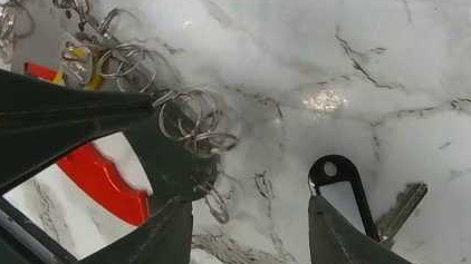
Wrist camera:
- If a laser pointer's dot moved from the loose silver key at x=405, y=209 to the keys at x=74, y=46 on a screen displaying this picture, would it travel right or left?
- Left
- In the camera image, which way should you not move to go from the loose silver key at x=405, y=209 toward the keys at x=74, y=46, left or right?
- Right
